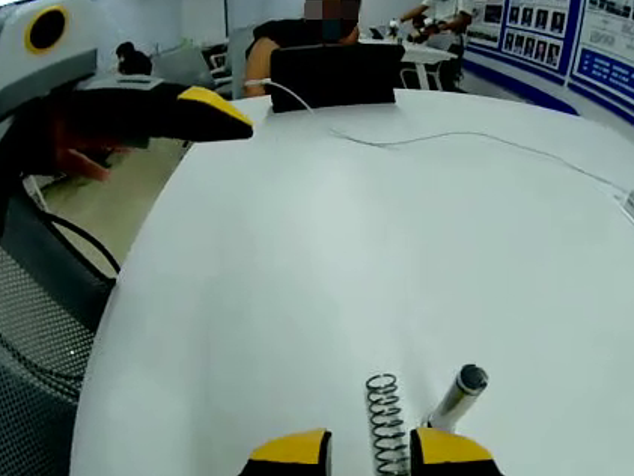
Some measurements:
[request] Depth estimate for the spot at x=568, y=336, please.
[a] 122.3 centimeters
[b] 61.0 centimeters
[c] 30.4 centimeters
[d] 15.2 centimeters
[reply] [d]
[request] Depth estimate for the spot at x=256, y=274, please.
[a] 22.1 centimeters
[b] 15.3 centimeters
[c] 10.6 centimeters
[d] 7.3 centimeters
[reply] [a]
[request] Depth estimate for the spot at x=399, y=232, please.
[a] 74.9 centimeters
[b] 24.5 centimeters
[c] 42.9 centimeters
[d] 131.1 centimeters
[reply] [b]
[request] Depth estimate for the spot at x=420, y=249, please.
[a] 37.7 centimeters
[b] 22.7 centimeters
[reply] [b]
[request] Depth estimate for the spot at x=195, y=463, please.
[a] 5.7 centimeters
[b] 12.1 centimeters
[reply] [b]
[request] Depth estimate for the spot at x=380, y=39, please.
[a] 269.4 centimeters
[b] 792.4 centimeters
[c] 462.0 centimeters
[d] 157.1 centimeters
[reply] [a]
[request] What's the distance between the spot at x=195, y=463 and the spot at x=420, y=249?
[a] 20.5 centimeters
[b] 6.0 centimeters
[c] 11.1 centimeters
[d] 38.1 centimeters
[reply] [a]
[request] If you stretched a string from the spot at x=256, y=274 straight to the spot at x=399, y=232, how long would it be?
[a] 11.5 centimeters
[b] 6.9 centimeters
[reply] [a]
